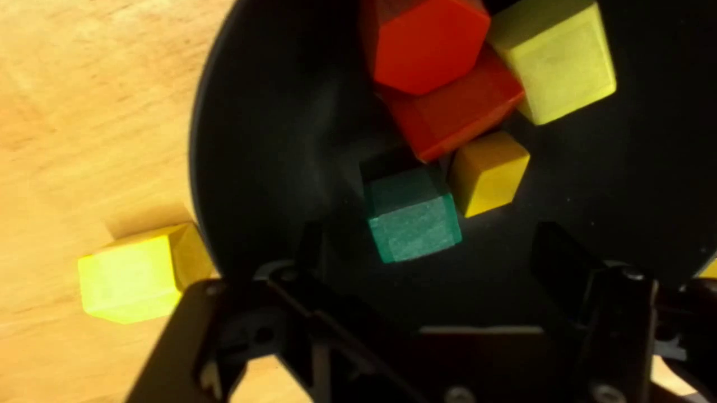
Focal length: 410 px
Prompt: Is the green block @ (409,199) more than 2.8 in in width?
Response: No

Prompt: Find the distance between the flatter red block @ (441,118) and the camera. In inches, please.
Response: 5.4

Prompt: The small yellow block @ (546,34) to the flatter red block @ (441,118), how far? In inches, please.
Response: 1.5

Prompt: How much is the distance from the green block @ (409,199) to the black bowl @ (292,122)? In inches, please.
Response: 2.1

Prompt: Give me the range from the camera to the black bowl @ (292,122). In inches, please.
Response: 6.1

